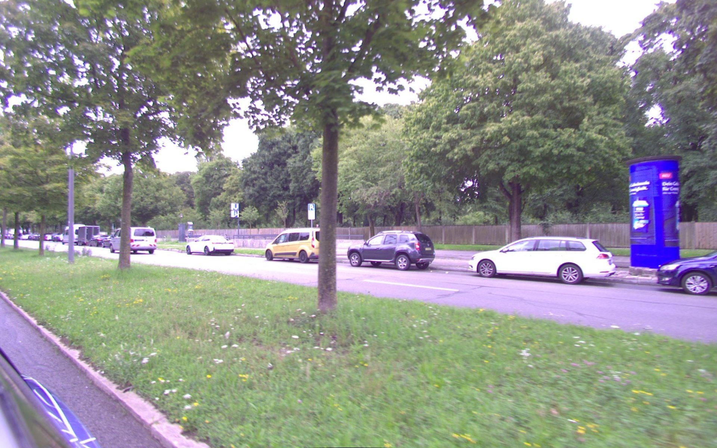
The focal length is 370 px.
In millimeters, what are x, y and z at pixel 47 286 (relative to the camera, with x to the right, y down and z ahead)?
(-6755, 1370, 8248)

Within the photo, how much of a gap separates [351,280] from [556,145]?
37.1 feet

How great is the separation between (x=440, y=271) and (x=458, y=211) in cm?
5002

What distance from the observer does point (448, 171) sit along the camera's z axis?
21.7 meters

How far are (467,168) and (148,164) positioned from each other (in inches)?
715

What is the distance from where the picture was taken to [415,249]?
15493 mm

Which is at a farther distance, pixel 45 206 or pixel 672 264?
pixel 45 206

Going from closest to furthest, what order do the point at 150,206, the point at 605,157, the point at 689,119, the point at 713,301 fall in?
the point at 713,301
the point at 605,157
the point at 689,119
the point at 150,206

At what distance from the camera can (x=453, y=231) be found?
1438 inches

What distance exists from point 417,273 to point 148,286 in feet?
32.6

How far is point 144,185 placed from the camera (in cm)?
5499

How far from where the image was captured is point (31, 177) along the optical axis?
1900 cm

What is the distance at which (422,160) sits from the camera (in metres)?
19.5

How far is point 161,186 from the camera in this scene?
5671 centimetres

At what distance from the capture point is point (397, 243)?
16.0 metres

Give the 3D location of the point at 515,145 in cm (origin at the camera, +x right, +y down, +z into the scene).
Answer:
(727, -334, 1663)

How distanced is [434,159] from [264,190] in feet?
139

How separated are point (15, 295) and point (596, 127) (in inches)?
789

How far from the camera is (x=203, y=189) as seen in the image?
72.9m

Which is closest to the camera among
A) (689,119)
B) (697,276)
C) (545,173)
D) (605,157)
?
(697,276)

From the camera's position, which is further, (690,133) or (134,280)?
(690,133)

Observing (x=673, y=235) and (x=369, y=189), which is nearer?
(x=673, y=235)

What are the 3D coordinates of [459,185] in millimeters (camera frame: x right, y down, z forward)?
(7526, -2559, 26323)
